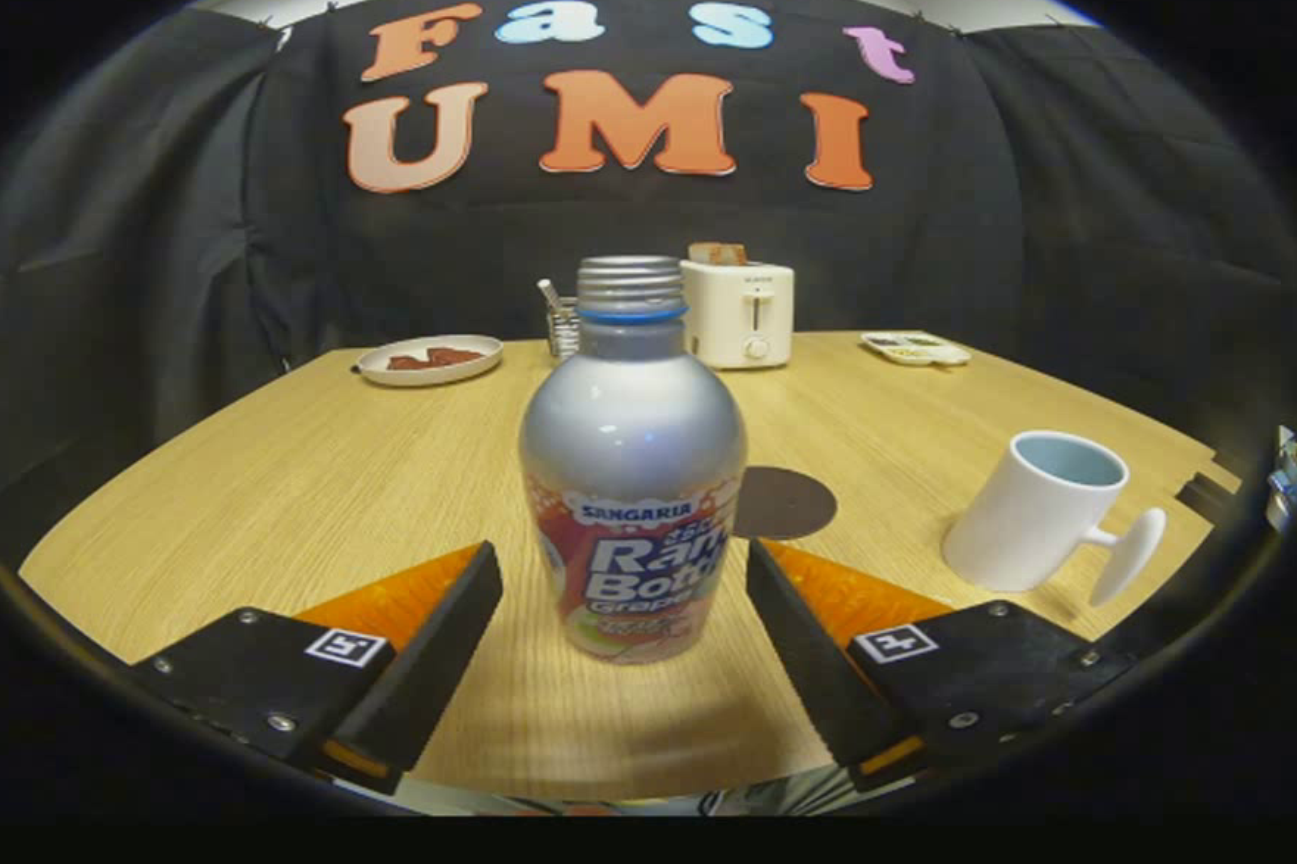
[request] Camera-to-counter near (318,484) range?
[reply] The range from the camera to the counter is 28.4 centimetres.
[request] Camera-to-bottle range?
[reply] The range from the camera to the bottle is 11.0 centimetres.
[request] Camera-to-dark round coaster range?
[reply] The range from the camera to the dark round coaster is 24.3 centimetres.
[request] Camera-to-toaster range?
[reply] The range from the camera to the toaster is 51.9 centimetres.
[request] open gripper how much for the bottle?
[reply] Measured across, the bottle comes to 5.7 centimetres.
